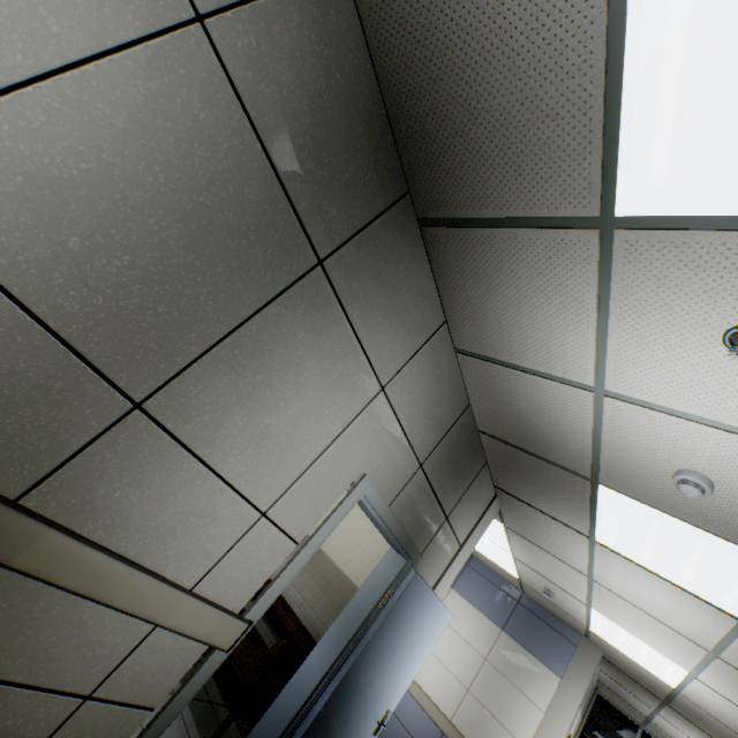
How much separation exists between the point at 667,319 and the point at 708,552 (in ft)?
6.13

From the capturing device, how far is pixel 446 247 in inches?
83.4

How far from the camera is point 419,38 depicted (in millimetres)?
1465

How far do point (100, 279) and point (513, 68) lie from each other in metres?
1.62

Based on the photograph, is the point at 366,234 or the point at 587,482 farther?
the point at 587,482

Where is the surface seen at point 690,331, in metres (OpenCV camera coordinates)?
(1.33, -0.15, 1.53)

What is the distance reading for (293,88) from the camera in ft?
4.88

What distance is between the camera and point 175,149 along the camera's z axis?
1.28 meters

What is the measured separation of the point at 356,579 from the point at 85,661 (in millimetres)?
2964

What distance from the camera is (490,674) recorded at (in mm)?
5656

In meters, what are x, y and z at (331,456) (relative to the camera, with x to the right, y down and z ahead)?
(-0.23, 0.52, 2.22)

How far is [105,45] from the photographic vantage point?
109 cm

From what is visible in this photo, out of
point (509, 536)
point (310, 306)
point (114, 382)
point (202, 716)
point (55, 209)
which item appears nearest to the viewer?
point (55, 209)

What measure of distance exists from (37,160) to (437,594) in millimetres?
4309

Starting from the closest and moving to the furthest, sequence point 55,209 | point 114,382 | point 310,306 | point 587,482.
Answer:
point 55,209
point 114,382
point 310,306
point 587,482

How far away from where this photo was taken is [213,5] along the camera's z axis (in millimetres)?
1240

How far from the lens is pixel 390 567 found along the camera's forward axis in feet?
10.5

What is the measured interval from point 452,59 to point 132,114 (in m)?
1.18

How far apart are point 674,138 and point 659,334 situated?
803mm

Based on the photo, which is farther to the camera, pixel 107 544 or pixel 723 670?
pixel 723 670

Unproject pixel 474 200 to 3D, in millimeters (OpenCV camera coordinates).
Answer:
(511, -819, 1788)

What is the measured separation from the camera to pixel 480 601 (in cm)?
637

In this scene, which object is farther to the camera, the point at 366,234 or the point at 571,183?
the point at 366,234
